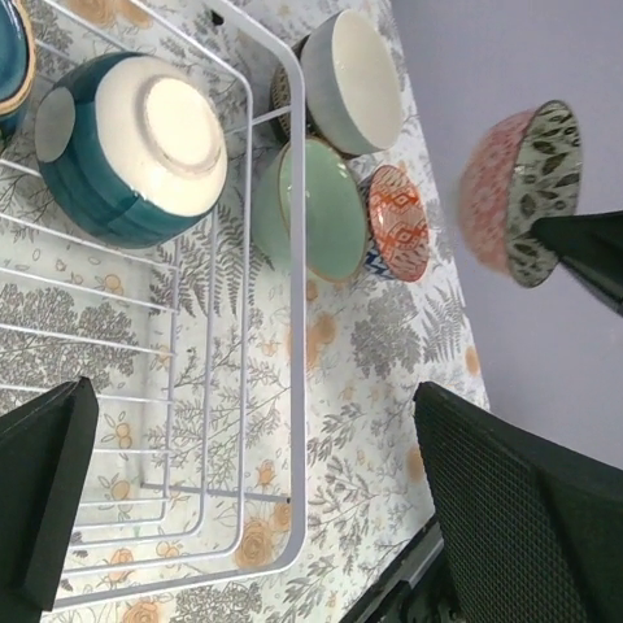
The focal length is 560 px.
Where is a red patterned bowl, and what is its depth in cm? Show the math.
Position in the image: (522, 174)
Edge pixels: (491, 269), (550, 101)
Apparent span = √((550 - 491)² + (269 - 101)²) = 178 px
True span ≈ 11.5 cm
Depth = focal length · true span / apparent span = 560 · 11.5 / 178 = 36.2 cm
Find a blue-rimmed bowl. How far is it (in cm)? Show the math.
Position in the image: (129, 130)
Edge pixels: (81, 65), (181, 231)
Apparent span = √((181 - 81)² + (231 - 65)²) = 194 px
True span ≈ 10.2 cm
Depth = focal length · true span / apparent span = 560 · 10.2 / 194 = 29.4 cm
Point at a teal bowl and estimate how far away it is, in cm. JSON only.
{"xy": [335, 207], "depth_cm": 49.1}
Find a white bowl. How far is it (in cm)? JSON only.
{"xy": [354, 94], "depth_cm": 45.2}
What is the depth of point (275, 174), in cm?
41.4
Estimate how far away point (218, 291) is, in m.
0.43
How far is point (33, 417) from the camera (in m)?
0.11
